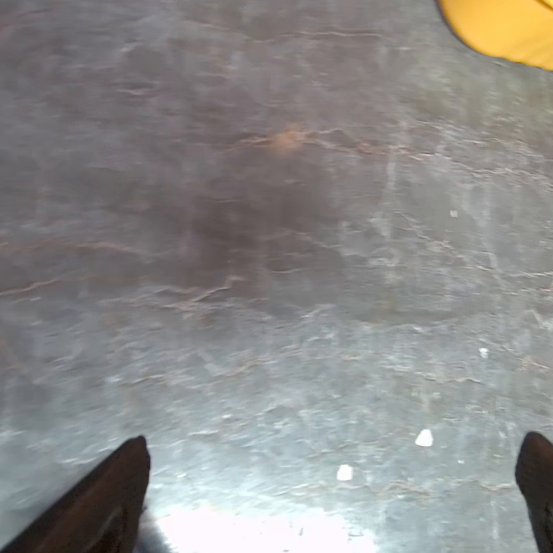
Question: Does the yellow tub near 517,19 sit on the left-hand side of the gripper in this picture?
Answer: Nope.

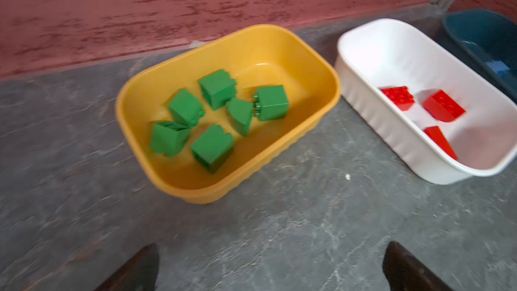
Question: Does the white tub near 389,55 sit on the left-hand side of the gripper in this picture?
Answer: Nope.

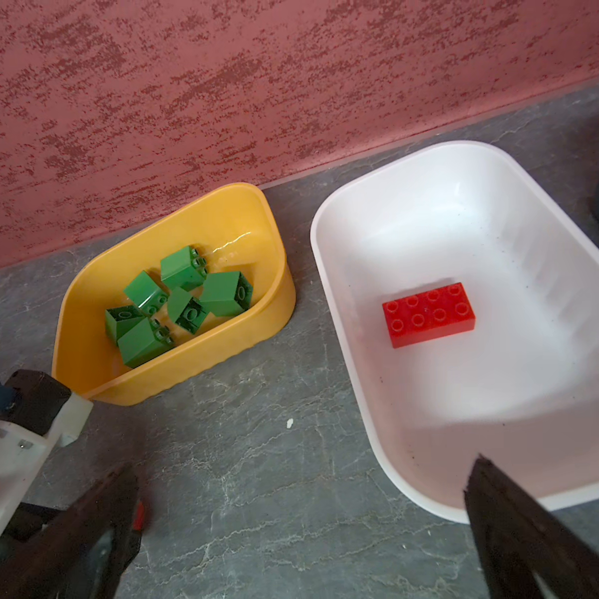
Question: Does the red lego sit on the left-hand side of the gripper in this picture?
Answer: Nope.

